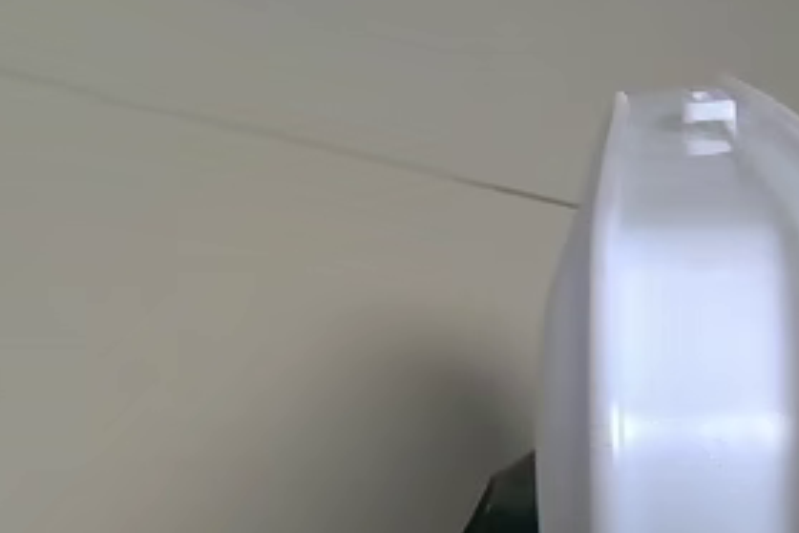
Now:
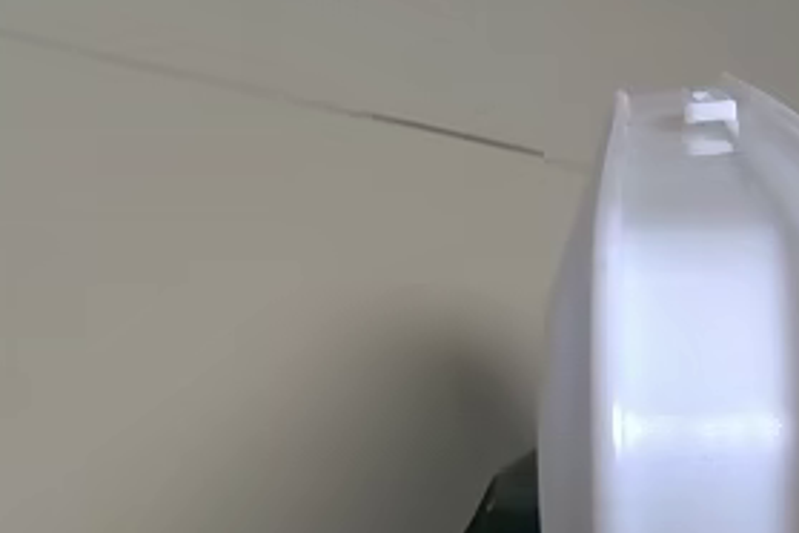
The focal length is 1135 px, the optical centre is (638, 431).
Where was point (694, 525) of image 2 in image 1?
moved
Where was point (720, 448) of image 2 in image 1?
moved
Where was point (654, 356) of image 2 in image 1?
moved
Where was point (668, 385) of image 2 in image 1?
moved
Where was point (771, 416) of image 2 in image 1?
moved
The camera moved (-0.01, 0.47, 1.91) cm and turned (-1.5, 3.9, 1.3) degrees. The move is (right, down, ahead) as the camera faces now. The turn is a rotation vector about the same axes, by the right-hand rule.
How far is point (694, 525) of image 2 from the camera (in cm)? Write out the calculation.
In image 1: it moved, so can't triangulate
Depth by eye ≈ 6.7 cm
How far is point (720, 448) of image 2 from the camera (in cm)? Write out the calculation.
In image 1: it moved, so can't triangulate
Depth by eye ≈ 6.7 cm
